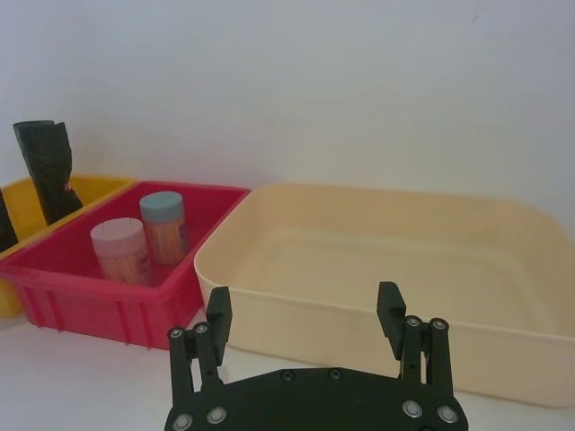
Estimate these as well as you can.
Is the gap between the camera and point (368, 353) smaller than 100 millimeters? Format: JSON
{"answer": false}
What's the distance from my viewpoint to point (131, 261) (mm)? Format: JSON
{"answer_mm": 350}
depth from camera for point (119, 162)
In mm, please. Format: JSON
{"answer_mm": 574}
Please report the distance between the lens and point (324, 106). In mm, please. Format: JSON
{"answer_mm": 446}
